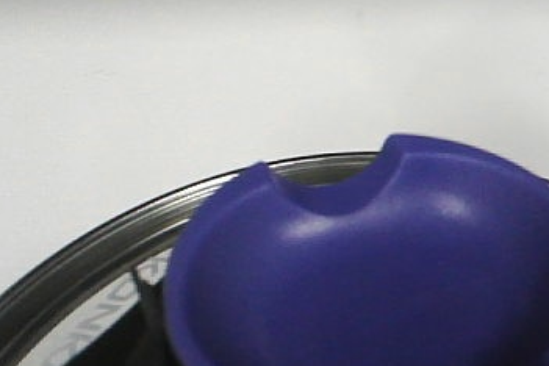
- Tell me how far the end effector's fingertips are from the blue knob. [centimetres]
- About 1.2 cm.
